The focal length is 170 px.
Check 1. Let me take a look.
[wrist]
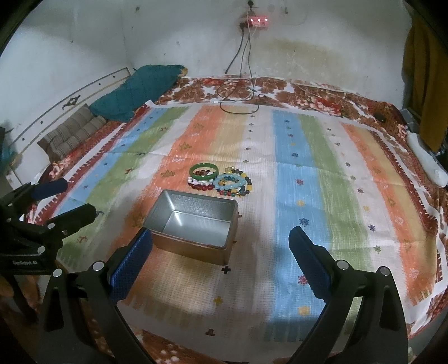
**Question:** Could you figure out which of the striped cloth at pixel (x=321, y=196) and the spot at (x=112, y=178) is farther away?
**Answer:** the spot at (x=112, y=178)

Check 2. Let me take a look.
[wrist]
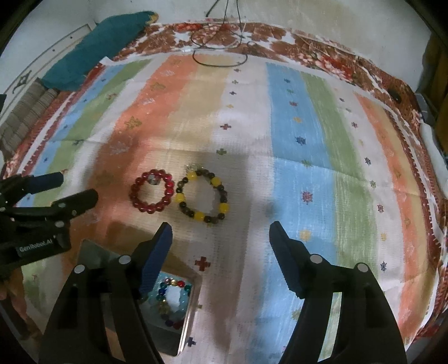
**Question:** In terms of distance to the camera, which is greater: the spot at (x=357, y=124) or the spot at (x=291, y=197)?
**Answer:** The spot at (x=357, y=124) sits farther back.

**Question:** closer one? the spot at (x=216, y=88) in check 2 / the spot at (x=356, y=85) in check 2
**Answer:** Should be the spot at (x=216, y=88) in check 2.

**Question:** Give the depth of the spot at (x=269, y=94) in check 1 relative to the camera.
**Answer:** About 80.8 cm.

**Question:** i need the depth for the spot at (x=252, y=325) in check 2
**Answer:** 15.7 cm.

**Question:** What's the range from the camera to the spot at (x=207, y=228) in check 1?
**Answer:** Roughly 31.6 cm.

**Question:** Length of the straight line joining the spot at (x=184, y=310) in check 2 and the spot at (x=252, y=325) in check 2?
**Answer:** Close to 8.7 cm.

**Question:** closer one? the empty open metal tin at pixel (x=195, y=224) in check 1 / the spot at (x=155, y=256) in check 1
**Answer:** The spot at (x=155, y=256) in check 1 is closer to the camera.

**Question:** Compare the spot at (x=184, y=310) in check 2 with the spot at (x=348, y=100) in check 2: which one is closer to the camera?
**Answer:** The spot at (x=184, y=310) in check 2 is nearer.

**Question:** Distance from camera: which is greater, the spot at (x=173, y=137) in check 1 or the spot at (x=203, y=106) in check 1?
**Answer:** The spot at (x=203, y=106) in check 1, I'd say.

